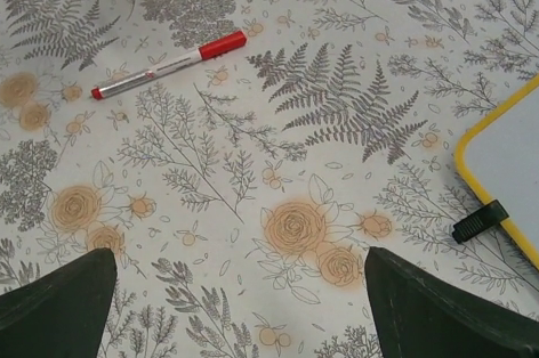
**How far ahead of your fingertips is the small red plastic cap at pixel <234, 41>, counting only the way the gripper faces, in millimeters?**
Roughly 276 mm ahead of the tips.

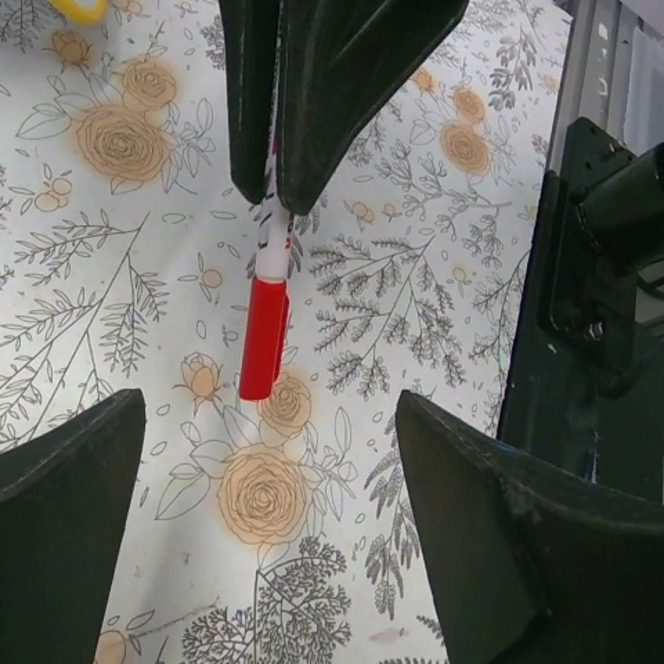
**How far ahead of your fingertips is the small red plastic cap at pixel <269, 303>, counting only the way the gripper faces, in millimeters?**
Roughly 33 mm ahead of the tips.

